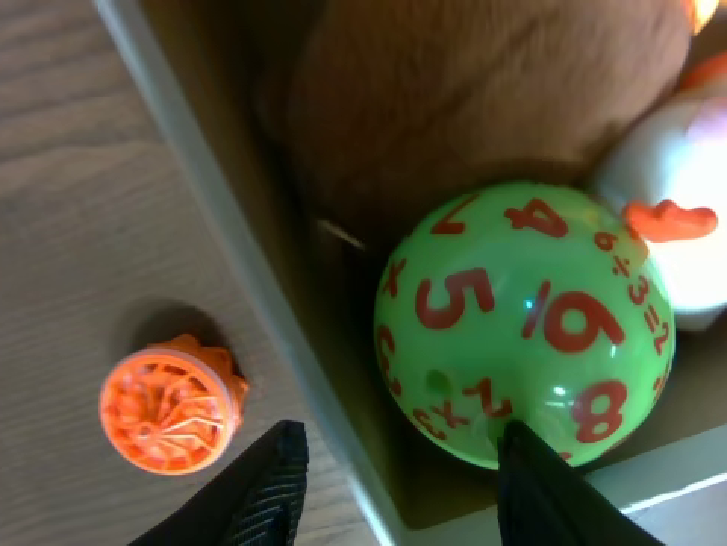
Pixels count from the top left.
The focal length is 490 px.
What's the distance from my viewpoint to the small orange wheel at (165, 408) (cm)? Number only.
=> 18.8
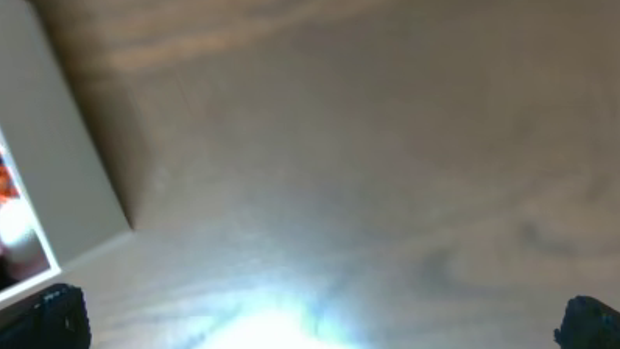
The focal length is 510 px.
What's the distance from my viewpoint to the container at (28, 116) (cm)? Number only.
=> 30.0
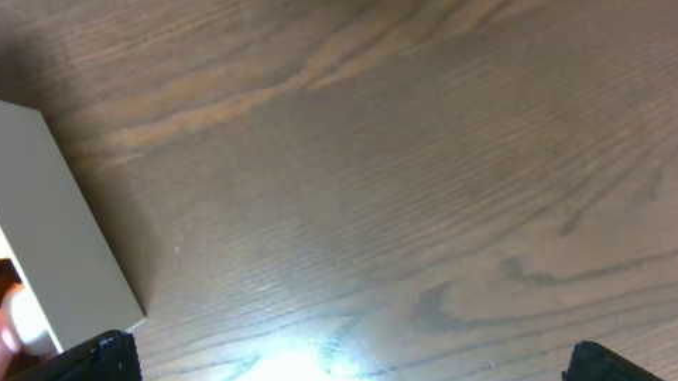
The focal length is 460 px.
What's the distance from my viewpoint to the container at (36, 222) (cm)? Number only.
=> 29.5
